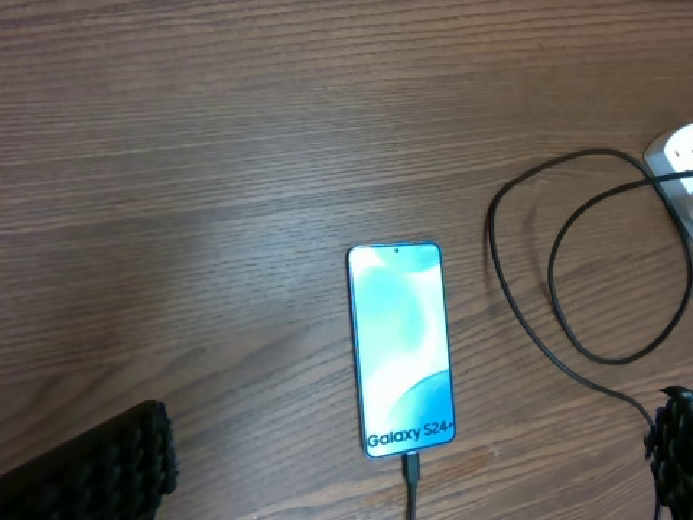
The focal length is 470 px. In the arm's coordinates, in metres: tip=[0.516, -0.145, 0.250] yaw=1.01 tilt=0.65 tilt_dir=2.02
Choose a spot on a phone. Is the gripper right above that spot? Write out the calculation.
Phone: pixel (396, 269)
Spot straight below the gripper: (262, 336)
Offset right in the image: about 0.096 m
Offset up in the image: about 0.050 m
Image right, in the arm's axes = (cos(yaw), sin(yaw)) = (cos(1.01), sin(1.01)) = (0.532, 0.847)
Image up, in the arm's axes = (-sin(yaw), cos(yaw)) = (-0.847, 0.532)
Move = offset right * image right + offset up * image up = 0.096 * (0.532, 0.847) + 0.050 * (-0.847, 0.532) = (0.009, 0.108) m
Goal = tip + move = (0.516, -0.145) + (0.009, 0.108) = (0.525, -0.037) m
Length of the move = sqrt(0.009^2 + 0.108^2) = 0.108 m
Lined up (within 0.02 m)? 0.108 >= 0.02, so no
